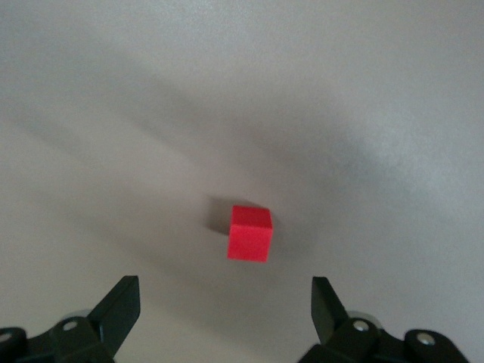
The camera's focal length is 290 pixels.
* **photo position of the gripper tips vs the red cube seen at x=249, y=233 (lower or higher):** lower
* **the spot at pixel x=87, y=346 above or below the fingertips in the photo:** below
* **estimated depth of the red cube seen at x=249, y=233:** 23.4 centimeters
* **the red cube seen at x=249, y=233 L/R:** right
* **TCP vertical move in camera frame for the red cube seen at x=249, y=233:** up
